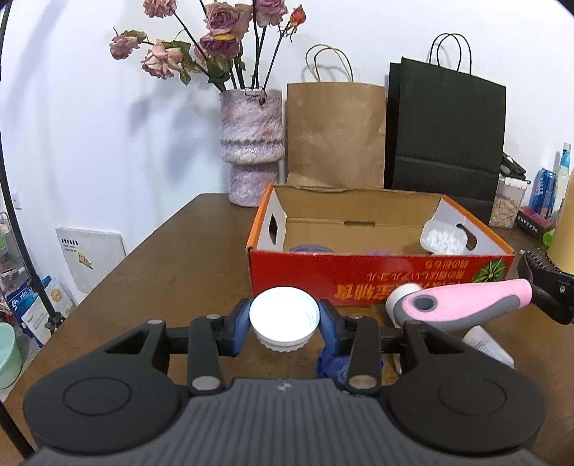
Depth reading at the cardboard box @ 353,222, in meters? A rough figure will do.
0.48

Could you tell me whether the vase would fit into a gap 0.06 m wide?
no

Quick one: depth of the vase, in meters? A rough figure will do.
0.45

